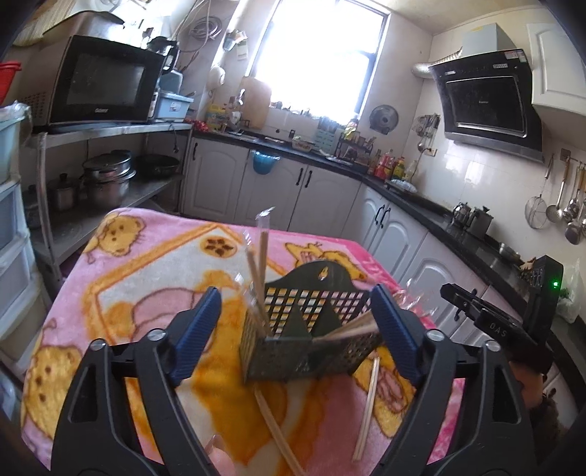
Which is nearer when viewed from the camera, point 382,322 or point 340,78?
point 382,322

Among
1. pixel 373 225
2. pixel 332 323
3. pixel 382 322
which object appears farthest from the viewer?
pixel 373 225

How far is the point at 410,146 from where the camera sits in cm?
184.9

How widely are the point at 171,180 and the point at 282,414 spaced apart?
1.376m

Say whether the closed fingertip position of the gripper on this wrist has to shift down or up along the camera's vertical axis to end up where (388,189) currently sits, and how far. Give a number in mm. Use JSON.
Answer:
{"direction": "up", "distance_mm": 326}

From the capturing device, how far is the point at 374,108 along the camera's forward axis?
1.810 metres

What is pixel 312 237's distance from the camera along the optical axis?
72.3 centimetres

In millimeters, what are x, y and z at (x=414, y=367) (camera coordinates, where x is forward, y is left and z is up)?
(67, -47, -52)

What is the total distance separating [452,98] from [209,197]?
1911mm

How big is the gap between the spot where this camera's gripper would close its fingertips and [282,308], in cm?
16.5

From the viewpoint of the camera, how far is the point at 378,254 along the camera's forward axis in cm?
118.7

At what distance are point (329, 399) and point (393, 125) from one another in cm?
224.6

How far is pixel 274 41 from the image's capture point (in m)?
1.594

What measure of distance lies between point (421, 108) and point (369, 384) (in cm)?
237.1

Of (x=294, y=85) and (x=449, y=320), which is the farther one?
(x=294, y=85)

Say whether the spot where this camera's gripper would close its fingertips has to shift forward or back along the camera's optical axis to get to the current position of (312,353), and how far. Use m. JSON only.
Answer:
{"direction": "forward", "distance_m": 0.115}

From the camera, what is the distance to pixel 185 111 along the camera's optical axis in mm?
1201

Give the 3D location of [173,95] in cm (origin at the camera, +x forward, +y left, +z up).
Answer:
(94.4, 65.4, 76.1)

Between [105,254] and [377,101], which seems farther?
[377,101]

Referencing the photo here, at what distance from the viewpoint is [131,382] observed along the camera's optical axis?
177mm

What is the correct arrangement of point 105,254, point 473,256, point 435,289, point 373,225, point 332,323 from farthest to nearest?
point 373,225
point 435,289
point 473,256
point 105,254
point 332,323

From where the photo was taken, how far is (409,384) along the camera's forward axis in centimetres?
28.9

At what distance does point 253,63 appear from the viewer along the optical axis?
1.665m

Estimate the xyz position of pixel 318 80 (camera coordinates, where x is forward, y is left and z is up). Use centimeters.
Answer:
(179.2, -25.2, 146.0)

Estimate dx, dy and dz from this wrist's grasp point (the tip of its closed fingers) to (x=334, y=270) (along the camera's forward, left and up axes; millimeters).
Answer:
(150, -54, -12)

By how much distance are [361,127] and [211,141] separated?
134.9 cm

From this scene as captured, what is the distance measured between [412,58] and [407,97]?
1.669 ft
